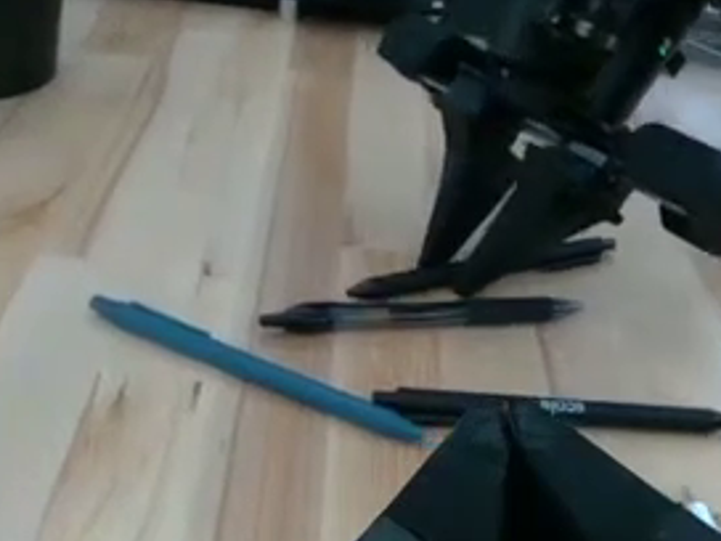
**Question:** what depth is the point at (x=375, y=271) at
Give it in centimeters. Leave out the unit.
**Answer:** 39.9

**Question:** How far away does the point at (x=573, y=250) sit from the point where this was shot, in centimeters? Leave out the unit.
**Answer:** 41.9

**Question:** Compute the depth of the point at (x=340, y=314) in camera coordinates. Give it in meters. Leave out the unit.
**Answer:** 0.363

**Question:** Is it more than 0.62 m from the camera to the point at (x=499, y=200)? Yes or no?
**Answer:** No

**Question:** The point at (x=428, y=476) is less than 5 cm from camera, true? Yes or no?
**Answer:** No

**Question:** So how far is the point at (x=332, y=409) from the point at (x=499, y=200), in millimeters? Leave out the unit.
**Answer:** 140

